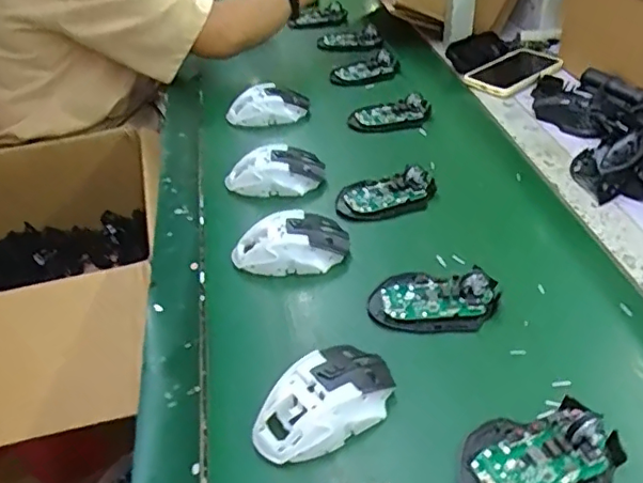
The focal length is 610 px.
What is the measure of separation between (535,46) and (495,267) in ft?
1.881

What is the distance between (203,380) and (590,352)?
323mm

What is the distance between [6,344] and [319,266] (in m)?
0.460

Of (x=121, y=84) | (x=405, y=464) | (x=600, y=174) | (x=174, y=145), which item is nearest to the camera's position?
(x=405, y=464)

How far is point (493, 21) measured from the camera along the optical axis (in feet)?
3.300

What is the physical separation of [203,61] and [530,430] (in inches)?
29.23

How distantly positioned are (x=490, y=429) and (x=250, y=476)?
0.591ft

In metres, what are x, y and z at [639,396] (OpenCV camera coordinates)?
(0.246, 0.120, 0.468)

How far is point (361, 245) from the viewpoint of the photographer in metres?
0.617

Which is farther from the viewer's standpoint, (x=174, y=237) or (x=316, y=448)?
(x=174, y=237)

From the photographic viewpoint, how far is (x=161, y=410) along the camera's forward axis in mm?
476

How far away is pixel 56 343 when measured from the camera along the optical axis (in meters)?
0.798

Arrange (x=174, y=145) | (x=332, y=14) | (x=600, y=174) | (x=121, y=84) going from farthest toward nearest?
1. (x=121, y=84)
2. (x=332, y=14)
3. (x=174, y=145)
4. (x=600, y=174)

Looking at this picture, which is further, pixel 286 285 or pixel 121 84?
pixel 121 84

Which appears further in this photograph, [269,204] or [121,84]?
[121,84]

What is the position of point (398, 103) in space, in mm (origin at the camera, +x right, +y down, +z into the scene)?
(110, -196, 856)

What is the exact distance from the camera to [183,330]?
539 mm

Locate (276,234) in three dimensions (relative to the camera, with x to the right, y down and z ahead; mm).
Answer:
(-45, -7, 600)

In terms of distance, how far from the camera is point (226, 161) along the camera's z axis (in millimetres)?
770

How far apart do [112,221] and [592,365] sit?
80.9 cm

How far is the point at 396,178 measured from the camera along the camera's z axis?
69.2cm

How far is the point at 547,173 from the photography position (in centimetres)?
71.6

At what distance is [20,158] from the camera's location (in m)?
0.961
